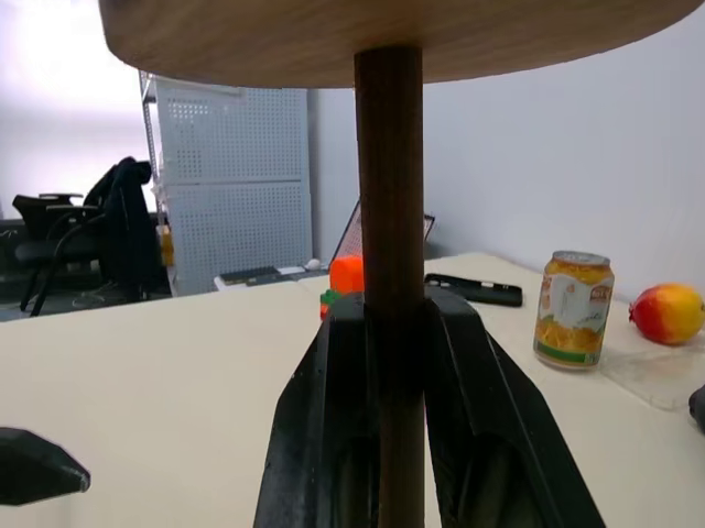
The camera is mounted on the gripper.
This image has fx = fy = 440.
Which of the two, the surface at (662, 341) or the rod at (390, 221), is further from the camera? the surface at (662, 341)
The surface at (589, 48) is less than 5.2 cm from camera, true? no
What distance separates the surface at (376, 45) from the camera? 7.8 cm
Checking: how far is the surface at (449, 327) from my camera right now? 7.7 cm
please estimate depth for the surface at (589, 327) 42.4 cm
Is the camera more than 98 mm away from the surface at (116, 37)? no
